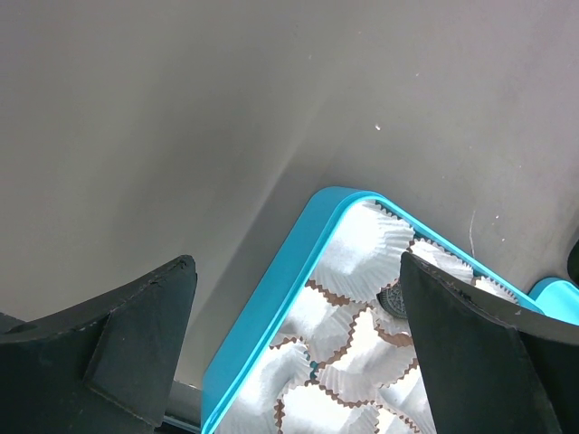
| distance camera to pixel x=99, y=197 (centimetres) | 21.7 |
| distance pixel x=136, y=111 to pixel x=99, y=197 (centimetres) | 5.8 |
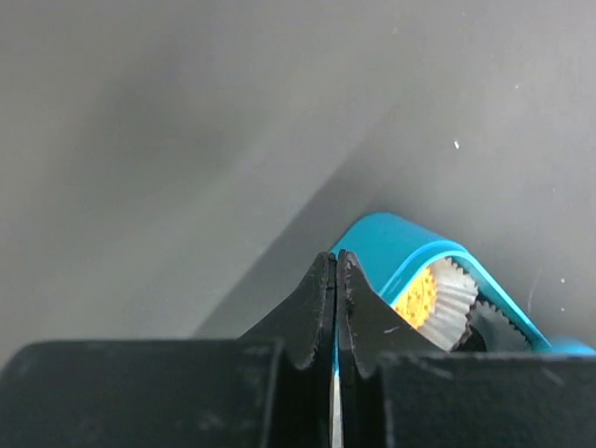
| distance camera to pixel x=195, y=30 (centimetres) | 18.4 |
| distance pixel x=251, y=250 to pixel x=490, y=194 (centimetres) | 13.8 |
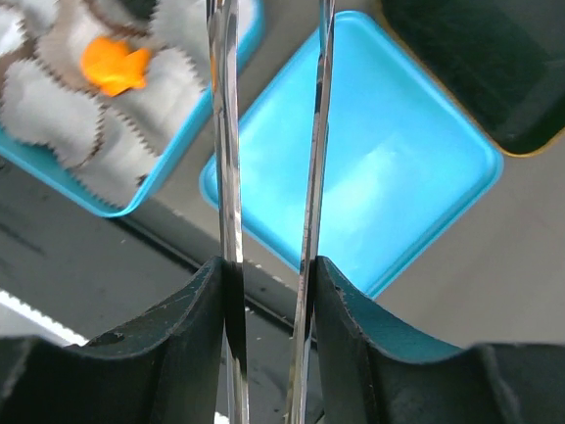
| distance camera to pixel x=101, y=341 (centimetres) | 6.9 |
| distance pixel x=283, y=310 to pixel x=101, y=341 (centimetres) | 30.4 |
